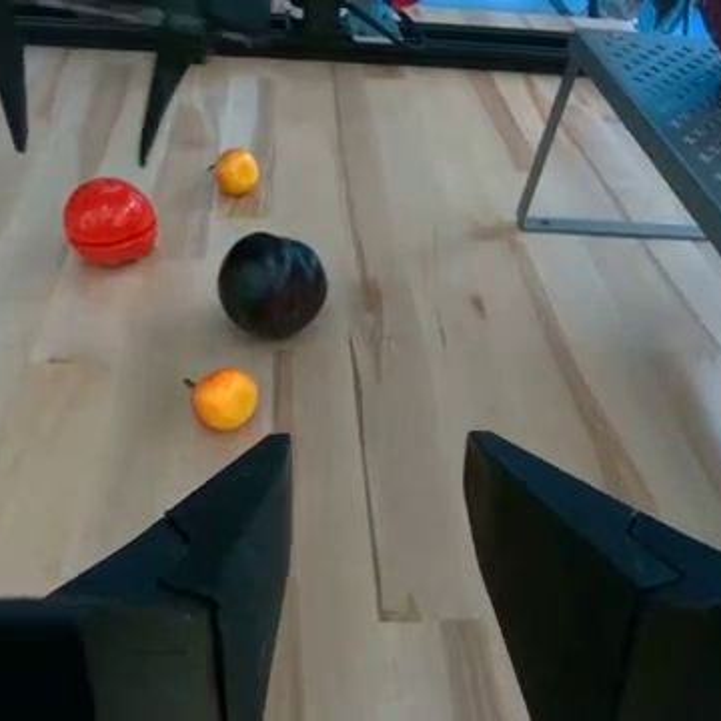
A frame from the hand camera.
Operator: Keeping the gripper fixed, which way in the image must the dark ball near x=269, y=273 be moved to line up with it: left or right?
Robot: right
Operator: Would the small orange fruit near x=225, y=391 be too far away for the gripper fingertips to reach if they can move at most 0.11 meters in a straight line? Write 1 for yes and 0 for no.
Robot: 1
Operator: Is the gripper's fingertip position past the dark ball near x=269, y=273 after moving 0.1 meters forward? Write 1 for yes and 0 for no.
Robot: 0
Operator: Image question: is the dark ball near x=269, y=273 up or down from the small orange fruit near x=225, y=391?
Robot: up
